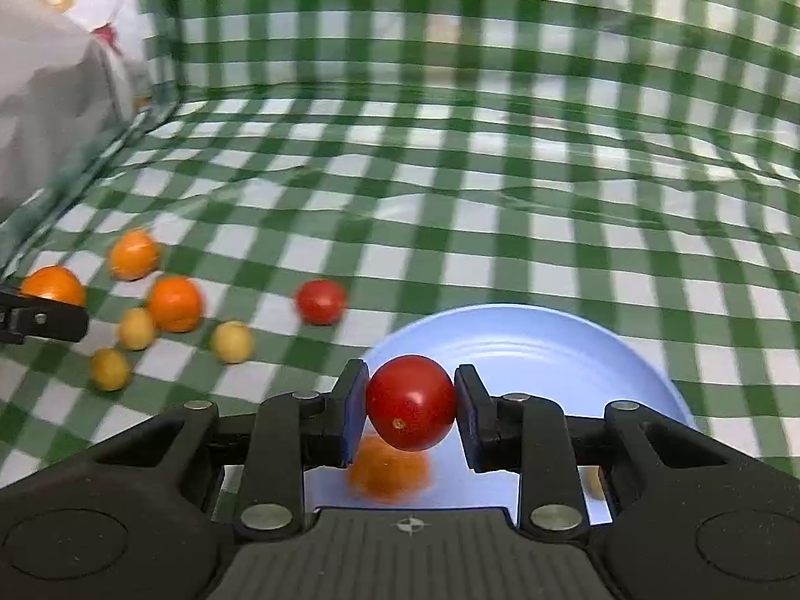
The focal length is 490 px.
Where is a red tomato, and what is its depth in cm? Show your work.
Location: (409, 402)
Edges: (410, 355), (410, 451)
Apparent size = 451 - 355 = 96 px
True size ~ 2.7 cm
Depth = focal length * true size / apparent size = 490 * 2.7 / 96 = 13.8 cm
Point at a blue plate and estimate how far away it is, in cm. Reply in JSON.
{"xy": [521, 337], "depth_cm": 29.2}
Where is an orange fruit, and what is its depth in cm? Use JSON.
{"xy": [387, 468], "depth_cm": 22.0}
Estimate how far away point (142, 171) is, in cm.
43.3
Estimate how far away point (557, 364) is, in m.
0.284
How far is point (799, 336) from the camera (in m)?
0.295
